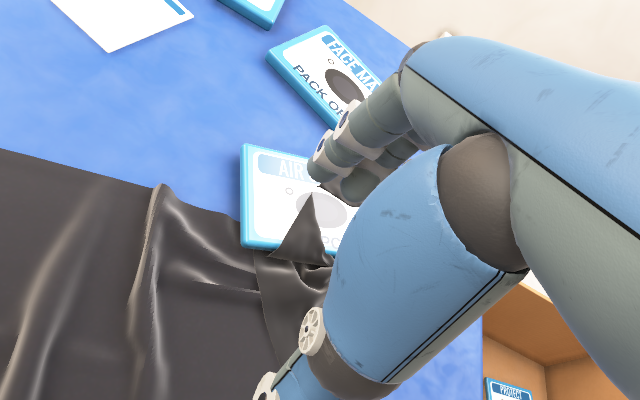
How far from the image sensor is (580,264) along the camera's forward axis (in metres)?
0.082

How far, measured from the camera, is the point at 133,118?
488 millimetres

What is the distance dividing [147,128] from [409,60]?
1.264 feet

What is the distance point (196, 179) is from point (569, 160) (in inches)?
17.46

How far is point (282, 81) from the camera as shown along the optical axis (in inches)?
25.35

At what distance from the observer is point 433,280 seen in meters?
0.118

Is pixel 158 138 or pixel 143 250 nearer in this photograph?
pixel 143 250

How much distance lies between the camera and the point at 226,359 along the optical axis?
41.3 centimetres

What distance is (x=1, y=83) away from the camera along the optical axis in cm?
43.3

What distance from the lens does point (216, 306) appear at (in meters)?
0.432

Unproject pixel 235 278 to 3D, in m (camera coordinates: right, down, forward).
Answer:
(-0.087, 0.081, 0.456)

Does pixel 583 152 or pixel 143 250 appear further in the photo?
pixel 143 250

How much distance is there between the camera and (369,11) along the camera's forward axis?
83.81 inches

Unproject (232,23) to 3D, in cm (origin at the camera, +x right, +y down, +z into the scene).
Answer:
(-12.8, -25.9, 65.0)

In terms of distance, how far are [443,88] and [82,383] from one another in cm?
35.1

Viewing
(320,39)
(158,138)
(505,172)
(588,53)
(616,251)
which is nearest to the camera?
(616,251)

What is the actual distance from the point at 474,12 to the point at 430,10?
0.645 feet

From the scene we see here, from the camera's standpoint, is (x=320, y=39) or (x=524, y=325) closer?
(x=320, y=39)

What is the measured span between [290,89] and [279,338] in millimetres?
359

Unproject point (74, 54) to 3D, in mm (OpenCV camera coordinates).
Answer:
(-271, -161, 490)

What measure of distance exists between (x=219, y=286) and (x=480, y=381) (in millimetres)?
355

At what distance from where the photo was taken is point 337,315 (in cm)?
14.2

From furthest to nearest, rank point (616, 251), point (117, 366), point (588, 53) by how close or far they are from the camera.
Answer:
point (588, 53)
point (117, 366)
point (616, 251)
